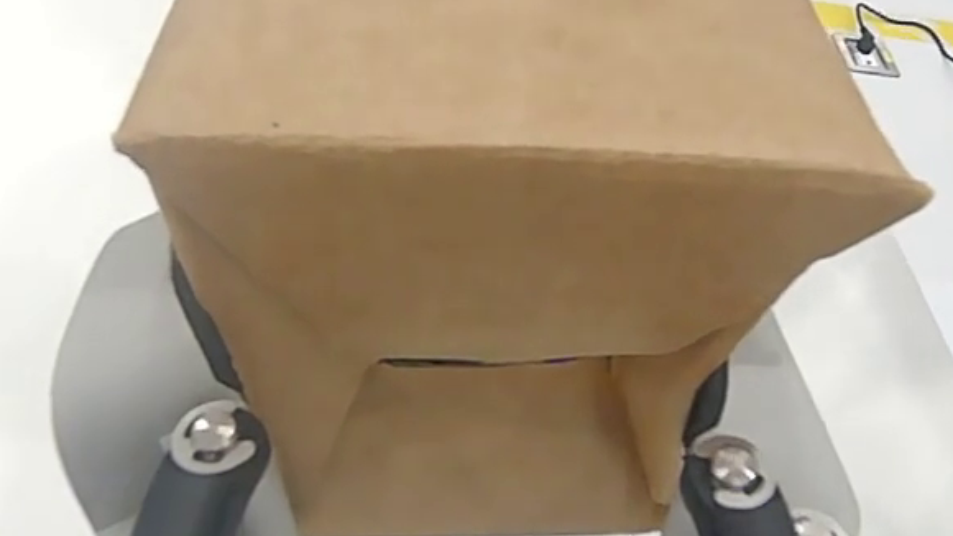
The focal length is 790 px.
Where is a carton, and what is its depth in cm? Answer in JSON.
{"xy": [490, 120], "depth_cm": 7.4}
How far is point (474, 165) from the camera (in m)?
0.073
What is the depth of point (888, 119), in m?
1.493
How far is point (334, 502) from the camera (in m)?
0.126
